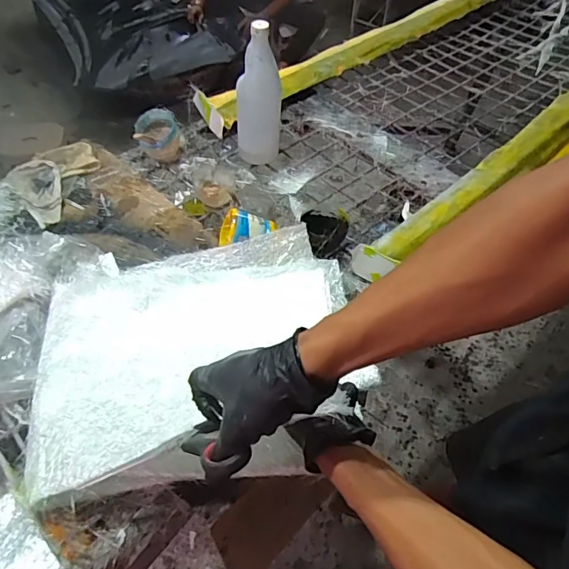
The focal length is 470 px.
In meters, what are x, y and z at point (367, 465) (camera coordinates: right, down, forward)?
(0.073, 0.159, 0.427)

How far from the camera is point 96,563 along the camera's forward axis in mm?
500

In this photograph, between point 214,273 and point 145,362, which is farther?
point 214,273

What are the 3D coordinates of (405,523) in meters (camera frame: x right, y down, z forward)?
(0.094, 0.187, 0.381)

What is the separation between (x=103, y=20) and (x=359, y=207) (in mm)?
2171

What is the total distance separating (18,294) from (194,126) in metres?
0.541

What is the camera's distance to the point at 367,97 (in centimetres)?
113.5

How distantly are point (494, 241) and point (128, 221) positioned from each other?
65.8 cm

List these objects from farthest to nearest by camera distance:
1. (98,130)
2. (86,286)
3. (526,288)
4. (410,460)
(98,130) → (410,460) → (86,286) → (526,288)

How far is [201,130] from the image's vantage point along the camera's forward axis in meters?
1.016

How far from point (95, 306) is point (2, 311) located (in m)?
0.132

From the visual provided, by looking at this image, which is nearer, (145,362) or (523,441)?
(523,441)

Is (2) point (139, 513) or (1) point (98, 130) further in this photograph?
(1) point (98, 130)

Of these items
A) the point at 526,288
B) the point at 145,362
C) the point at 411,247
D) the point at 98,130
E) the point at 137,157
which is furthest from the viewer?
the point at 98,130

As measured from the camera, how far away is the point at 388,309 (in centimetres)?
33.4

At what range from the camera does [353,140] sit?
100.6cm

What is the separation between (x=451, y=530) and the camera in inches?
14.47

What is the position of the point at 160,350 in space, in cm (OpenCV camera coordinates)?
(-16.2, 8.5, 61.6)

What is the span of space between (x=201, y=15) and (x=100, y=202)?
2041 mm

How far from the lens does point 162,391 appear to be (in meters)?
0.570

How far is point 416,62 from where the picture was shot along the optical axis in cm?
126.0

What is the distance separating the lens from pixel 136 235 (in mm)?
797

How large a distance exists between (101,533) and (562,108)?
116.1cm
